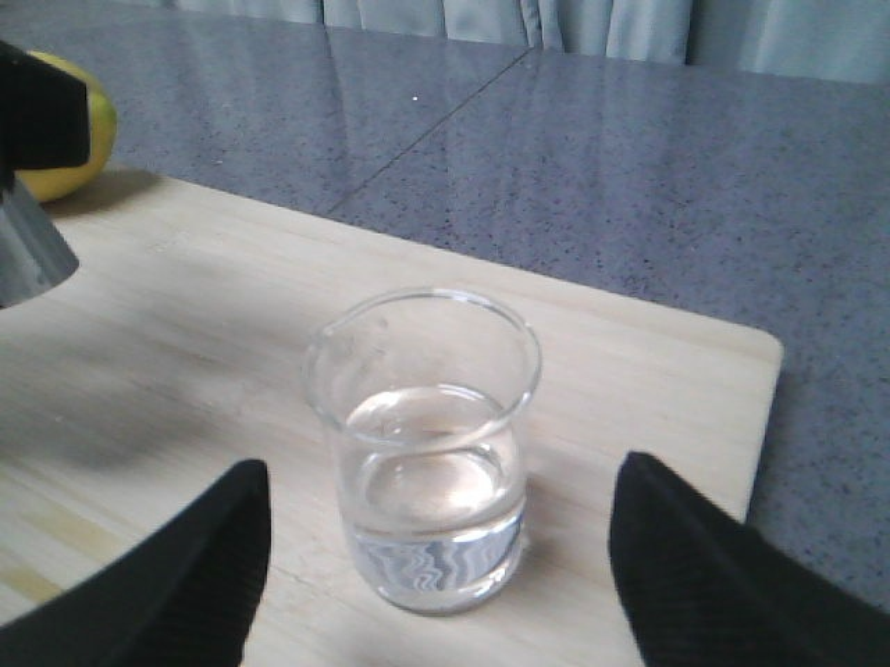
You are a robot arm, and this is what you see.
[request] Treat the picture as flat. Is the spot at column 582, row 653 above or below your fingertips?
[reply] In the picture, the spot at column 582, row 653 is below the fingertips.
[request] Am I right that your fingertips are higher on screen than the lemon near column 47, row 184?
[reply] No.
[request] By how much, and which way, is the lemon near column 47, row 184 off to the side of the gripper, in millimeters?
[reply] 177 millimeters left or so.
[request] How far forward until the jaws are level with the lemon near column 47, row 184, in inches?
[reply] The lemon near column 47, row 184: 8.4 inches.
